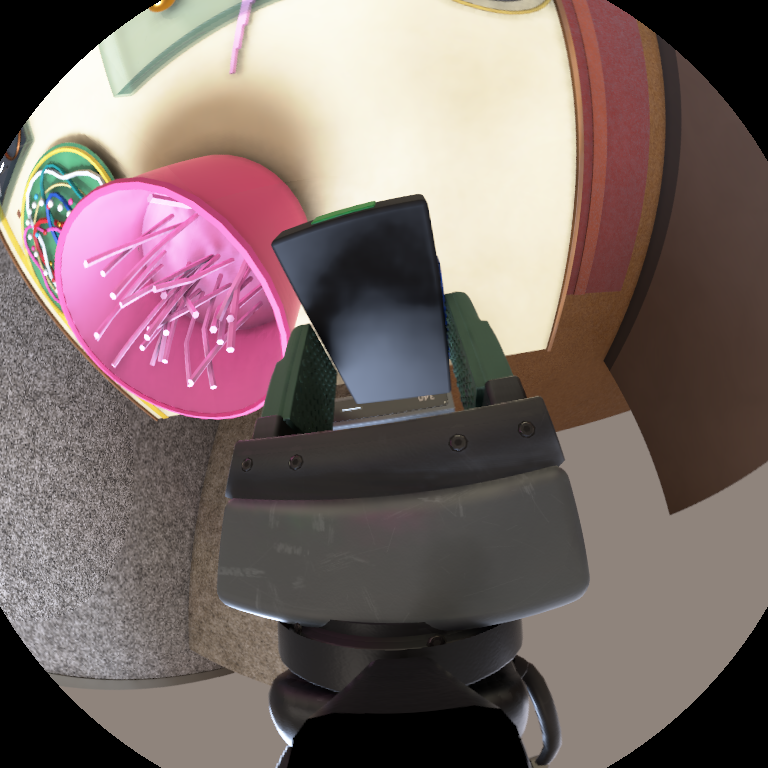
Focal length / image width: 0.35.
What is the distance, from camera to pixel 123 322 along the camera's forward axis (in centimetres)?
31.4

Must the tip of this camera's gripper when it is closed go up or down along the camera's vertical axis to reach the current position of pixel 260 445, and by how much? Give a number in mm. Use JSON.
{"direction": "down", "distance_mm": 42}

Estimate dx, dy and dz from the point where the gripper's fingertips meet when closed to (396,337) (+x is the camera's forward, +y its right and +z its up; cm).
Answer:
(-0.6, 0.6, -0.1)

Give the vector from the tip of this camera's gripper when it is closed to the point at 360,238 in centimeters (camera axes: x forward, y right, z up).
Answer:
(-4.4, -0.8, 2.9)

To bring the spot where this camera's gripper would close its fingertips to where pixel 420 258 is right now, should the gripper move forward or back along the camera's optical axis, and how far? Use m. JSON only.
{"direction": "back", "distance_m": 0.038}

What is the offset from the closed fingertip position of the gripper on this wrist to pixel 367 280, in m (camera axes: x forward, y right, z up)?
(-0.030, -0.007, 0.018)

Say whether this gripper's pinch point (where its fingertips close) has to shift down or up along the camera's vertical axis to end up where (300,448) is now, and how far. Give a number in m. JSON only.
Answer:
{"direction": "down", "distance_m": 0.041}

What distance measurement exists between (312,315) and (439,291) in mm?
56

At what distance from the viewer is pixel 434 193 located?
0.335 m

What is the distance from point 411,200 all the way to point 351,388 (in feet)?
0.348

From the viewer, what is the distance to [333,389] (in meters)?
0.135

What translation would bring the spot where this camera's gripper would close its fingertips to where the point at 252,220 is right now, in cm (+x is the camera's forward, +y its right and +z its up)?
(7.6, -12.9, 13.7)

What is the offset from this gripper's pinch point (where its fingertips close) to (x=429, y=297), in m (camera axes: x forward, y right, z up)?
(-0.024, 0.019, 0.012)

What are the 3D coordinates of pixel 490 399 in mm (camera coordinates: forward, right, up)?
(73, 31, -4)

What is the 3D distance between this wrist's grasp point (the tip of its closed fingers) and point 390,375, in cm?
2.4

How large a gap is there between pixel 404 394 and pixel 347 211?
0.346 feet

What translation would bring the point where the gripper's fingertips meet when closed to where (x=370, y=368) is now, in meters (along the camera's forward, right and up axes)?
(0.011, -0.007, -0.015)

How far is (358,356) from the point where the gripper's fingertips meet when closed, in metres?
0.016

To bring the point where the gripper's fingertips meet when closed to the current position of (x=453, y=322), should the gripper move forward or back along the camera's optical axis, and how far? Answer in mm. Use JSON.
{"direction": "back", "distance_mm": 29}

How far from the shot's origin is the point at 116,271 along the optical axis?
26.9cm
